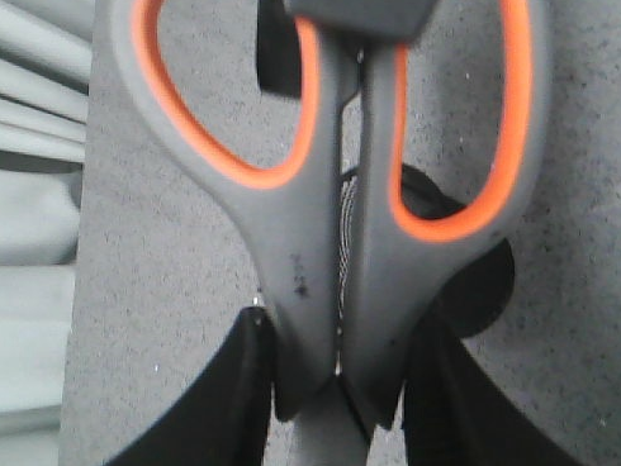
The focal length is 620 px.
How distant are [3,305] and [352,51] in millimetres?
537

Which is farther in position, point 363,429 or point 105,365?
point 105,365

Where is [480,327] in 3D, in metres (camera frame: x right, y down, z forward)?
(0.100, 0.055, 0.368)

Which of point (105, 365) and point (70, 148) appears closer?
point (105, 365)

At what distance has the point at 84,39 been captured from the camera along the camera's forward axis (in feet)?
2.426

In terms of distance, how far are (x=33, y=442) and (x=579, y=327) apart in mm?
468

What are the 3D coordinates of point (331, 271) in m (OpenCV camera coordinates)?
(0.004, 0.007, 0.109)

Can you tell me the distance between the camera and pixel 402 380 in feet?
0.368

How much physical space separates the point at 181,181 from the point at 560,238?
33.6cm

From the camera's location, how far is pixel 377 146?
0.341ft

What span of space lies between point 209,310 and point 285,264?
41.1cm

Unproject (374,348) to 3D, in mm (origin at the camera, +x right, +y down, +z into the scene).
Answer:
(11, 20, 111)

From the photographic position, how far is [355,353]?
4.38 inches

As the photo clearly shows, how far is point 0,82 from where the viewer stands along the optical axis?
637 mm

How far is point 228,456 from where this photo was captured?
73 mm

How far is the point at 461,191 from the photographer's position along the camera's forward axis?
397 millimetres

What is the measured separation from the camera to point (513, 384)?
13.94 inches

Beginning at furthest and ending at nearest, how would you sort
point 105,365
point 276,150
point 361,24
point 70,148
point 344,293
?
point 70,148, point 105,365, point 276,150, point 344,293, point 361,24

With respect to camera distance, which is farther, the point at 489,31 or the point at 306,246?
the point at 489,31

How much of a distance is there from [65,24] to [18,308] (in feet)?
1.244

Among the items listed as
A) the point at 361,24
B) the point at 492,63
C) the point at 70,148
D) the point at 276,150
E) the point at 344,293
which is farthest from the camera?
the point at 70,148

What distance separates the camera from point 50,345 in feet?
1.938

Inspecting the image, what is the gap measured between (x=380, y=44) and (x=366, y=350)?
5.2cm
